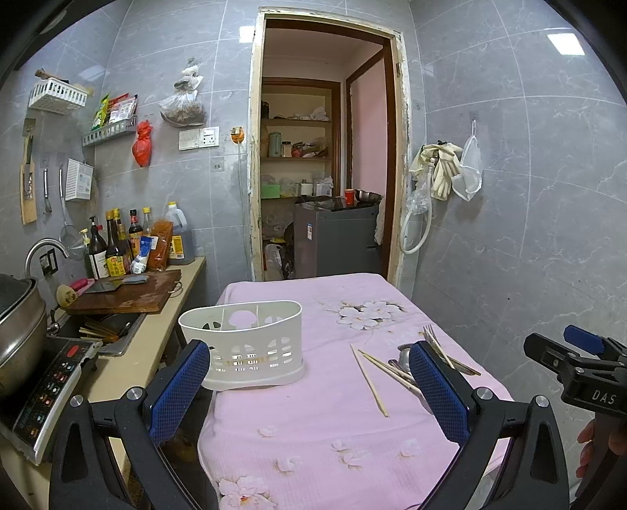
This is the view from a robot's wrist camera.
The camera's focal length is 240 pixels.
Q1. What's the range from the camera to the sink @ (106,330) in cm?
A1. Its depth is about 44.5 cm.

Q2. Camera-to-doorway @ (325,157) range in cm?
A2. Depth: 217.3 cm.

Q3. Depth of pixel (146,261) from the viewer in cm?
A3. Its depth is about 77.1 cm.

